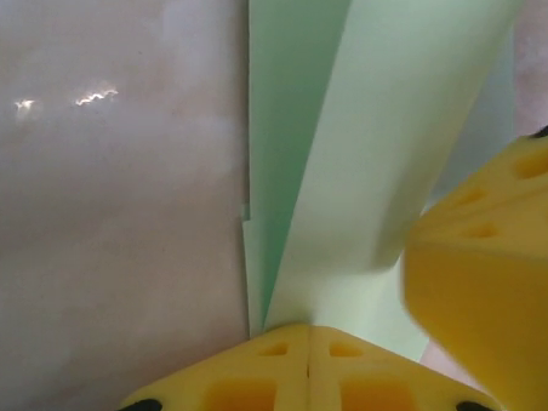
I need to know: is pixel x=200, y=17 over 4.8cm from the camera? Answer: yes
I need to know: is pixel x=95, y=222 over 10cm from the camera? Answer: no
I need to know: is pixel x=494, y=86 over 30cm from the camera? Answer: no
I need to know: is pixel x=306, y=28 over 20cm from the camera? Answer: no
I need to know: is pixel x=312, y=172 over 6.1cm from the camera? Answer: yes
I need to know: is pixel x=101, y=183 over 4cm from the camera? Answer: yes
